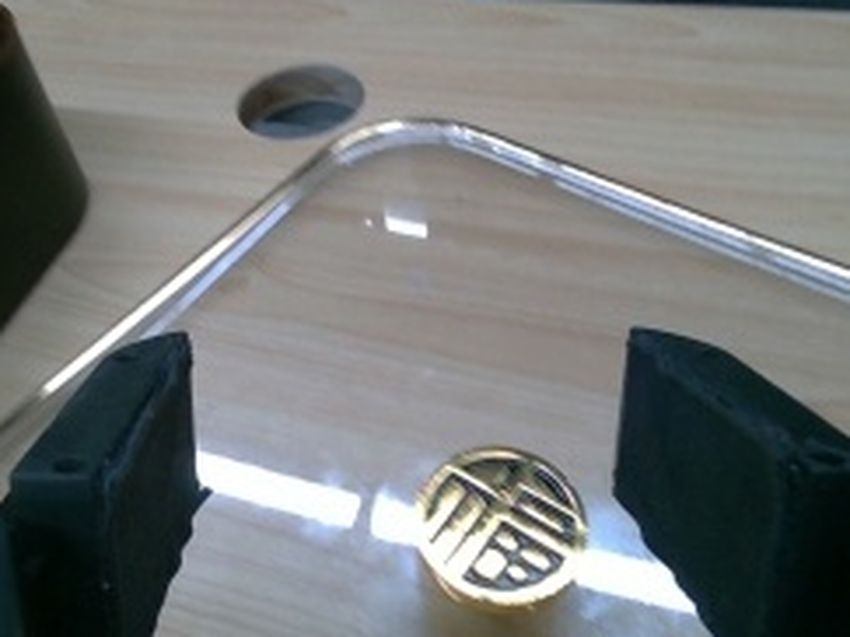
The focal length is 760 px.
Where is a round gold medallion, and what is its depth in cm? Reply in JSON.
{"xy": [498, 512], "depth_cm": 16.0}
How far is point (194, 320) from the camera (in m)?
0.23
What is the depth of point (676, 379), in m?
0.09
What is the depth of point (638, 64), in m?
0.28
